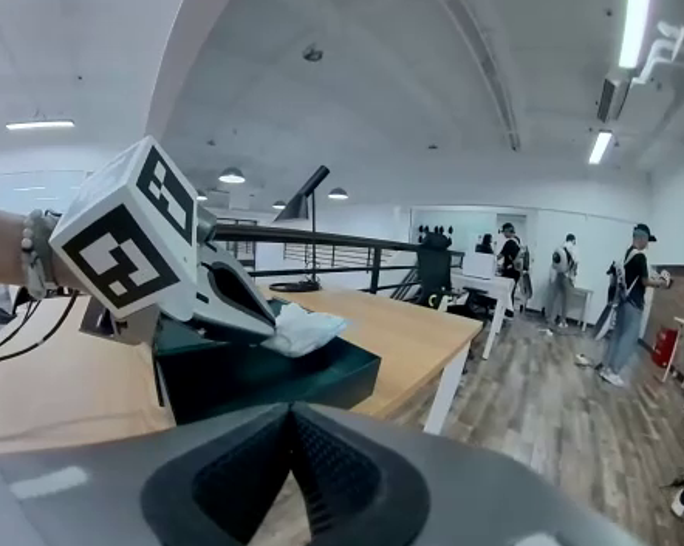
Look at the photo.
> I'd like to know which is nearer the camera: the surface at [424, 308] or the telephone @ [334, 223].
No telephone in view, so I can't say.
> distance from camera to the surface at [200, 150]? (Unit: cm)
The surface at [200, 150] sits about 446.5 cm away.
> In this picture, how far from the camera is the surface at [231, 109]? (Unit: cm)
I'd say 343.3 cm.
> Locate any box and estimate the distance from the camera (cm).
[260, 375], 30.2 cm
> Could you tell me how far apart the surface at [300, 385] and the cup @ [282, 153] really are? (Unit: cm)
I can't spot any cup.
